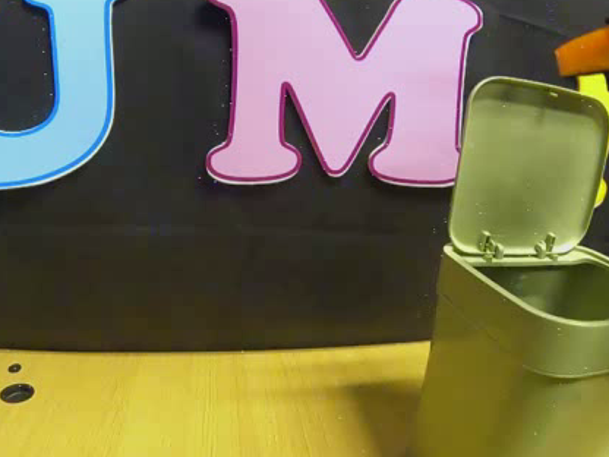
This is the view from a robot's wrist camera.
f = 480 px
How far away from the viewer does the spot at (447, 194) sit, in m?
I'd say 0.639 m.
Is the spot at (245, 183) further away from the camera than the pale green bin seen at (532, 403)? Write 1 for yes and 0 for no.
1
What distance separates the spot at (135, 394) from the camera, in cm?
The spot at (135, 394) sits about 57.4 cm away.
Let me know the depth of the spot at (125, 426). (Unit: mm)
Looks like 498 mm.
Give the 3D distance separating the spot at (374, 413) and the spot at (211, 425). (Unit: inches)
That's roughly 8.5 in.
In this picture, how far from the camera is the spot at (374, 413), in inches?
The depth is 22.5 in.
